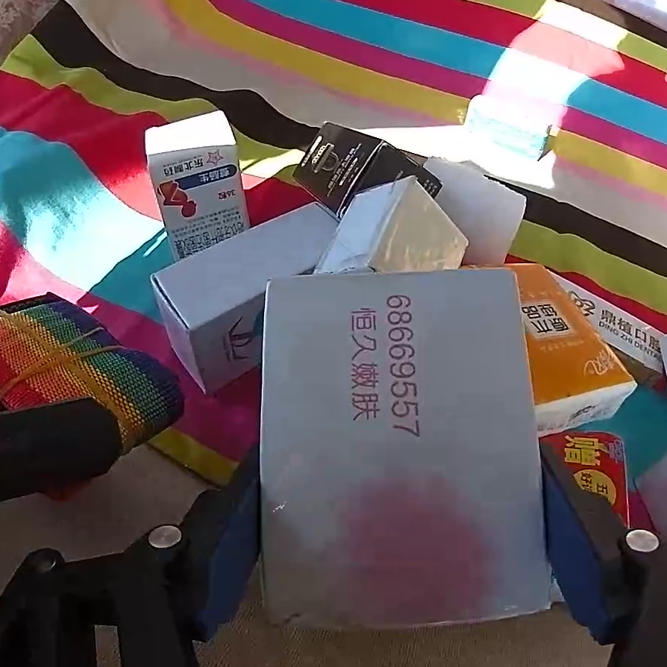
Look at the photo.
### 10 cm: is the grey box wider than that? (yes/no)
No.

### What distance separates the grey box from the camera? A rough figure will do.
10 cm.

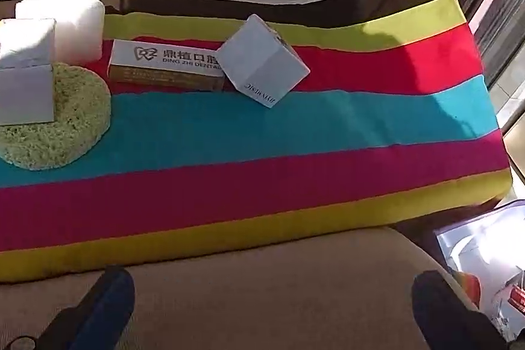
### 9 cm: is the tilted white cube box at [263, 69] wider than that? (yes/no)
No.

### What distance separates the white block from the camera? A rough figure will do.
19 cm.

